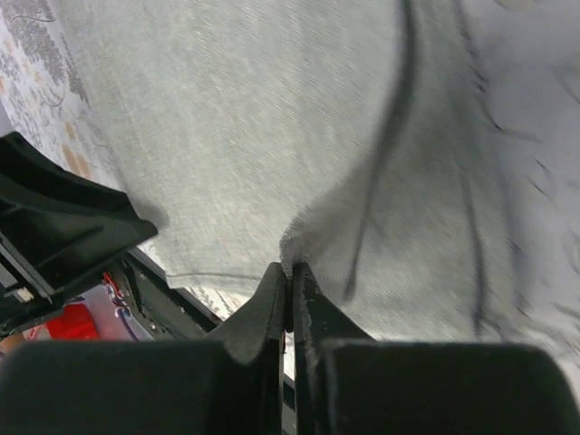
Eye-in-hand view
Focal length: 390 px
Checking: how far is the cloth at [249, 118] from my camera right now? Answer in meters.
0.185

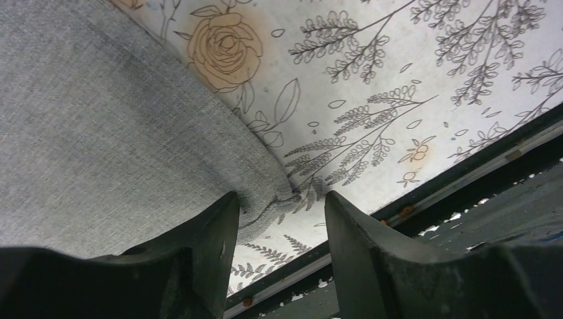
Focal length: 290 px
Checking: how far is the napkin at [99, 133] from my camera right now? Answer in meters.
0.124

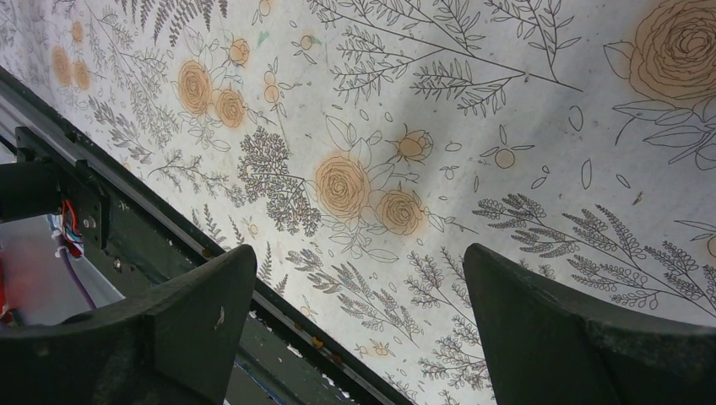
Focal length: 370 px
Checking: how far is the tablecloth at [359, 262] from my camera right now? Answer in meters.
0.234

